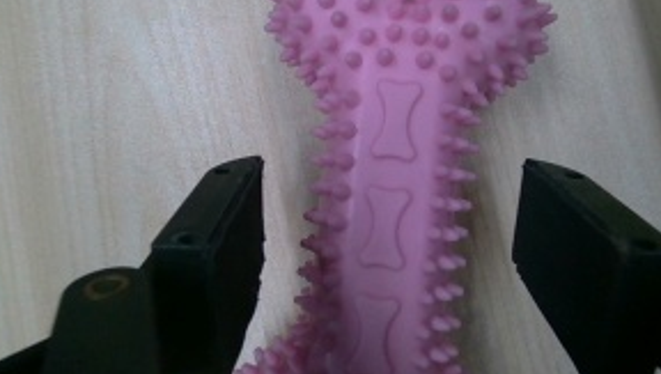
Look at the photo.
Give the depth of point (423, 370) relative to the camera.
Answer:
3.9 inches
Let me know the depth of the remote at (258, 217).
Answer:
can't see any remote
Would you say the pink spiky bone at (395, 180) sits under 9 inches away from the camera? Yes or no?
Answer:
yes
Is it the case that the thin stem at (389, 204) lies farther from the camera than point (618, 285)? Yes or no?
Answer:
not in view
